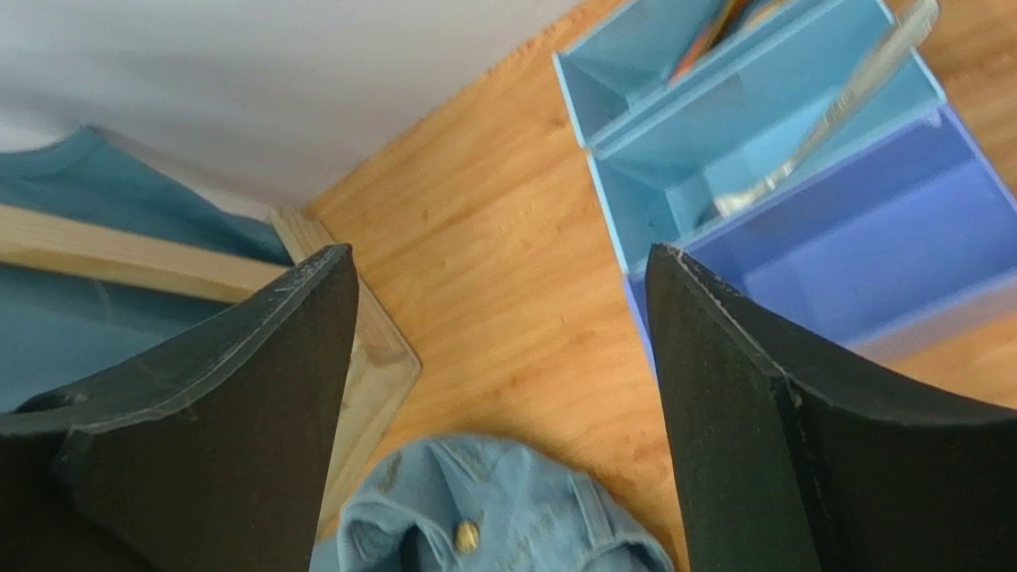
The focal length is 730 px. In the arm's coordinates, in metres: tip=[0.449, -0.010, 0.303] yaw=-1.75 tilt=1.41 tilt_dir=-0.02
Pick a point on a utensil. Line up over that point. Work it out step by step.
Utensil: pixel (870, 76)
Going straight down, the gripper lands at: (918, 418)
Error right in the image ≈ 0.033 m (as if seen from straight overhead; perspective puts the point's pixel left of the landing spot)
Error up in the image ≈ 0.133 m
Image right, in the arm's axes = (cos(yaw), sin(yaw)) = (cos(-1.75), sin(-1.75)) = (-0.178, -0.984)
Image up, in the arm's axes = (-sin(yaw), cos(yaw)) = (0.984, -0.178)
Move = error right × image right + error up × image up = 0.033 × (-0.178, -0.984) + 0.133 × (0.984, -0.178) = (0.125, -0.056) m
Target = tip + move = (0.449, -0.010) + (0.125, -0.056) = (0.574, -0.066) m
Distance to move = √(0.125² + (-0.056)²) = 0.137 m
Lined up before moving (within 0.02 m)? 0.137 ≥ 0.02, so no
